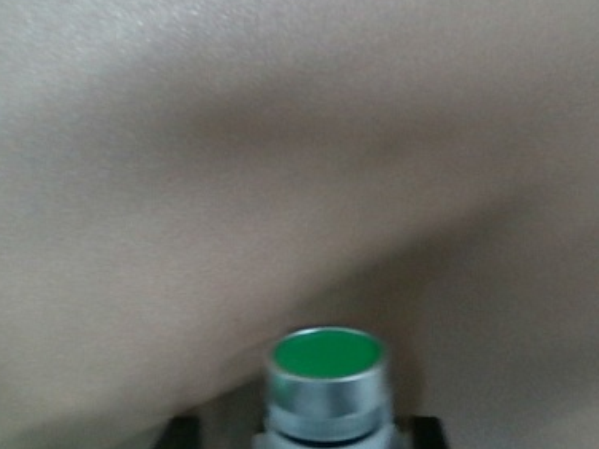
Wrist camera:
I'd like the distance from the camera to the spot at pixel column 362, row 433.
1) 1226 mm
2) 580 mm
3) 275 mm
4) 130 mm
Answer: 4
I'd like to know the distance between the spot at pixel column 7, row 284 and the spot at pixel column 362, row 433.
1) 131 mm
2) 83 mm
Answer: 2
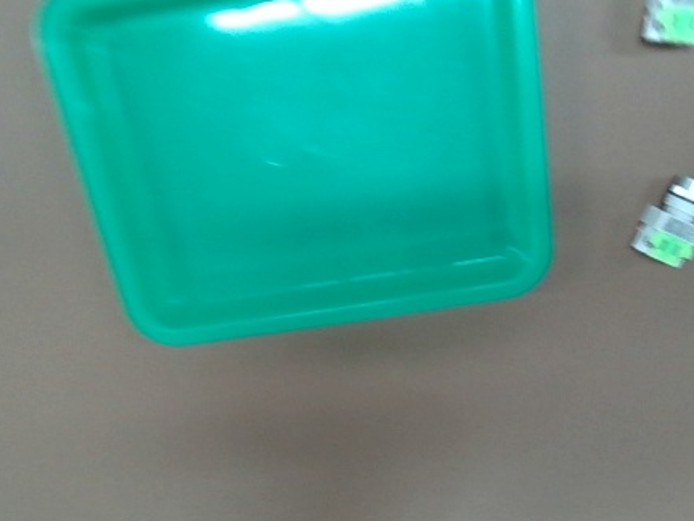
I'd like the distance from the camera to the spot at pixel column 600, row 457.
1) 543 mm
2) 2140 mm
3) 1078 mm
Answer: 1
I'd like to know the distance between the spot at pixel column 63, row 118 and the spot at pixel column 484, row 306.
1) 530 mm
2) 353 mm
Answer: 2
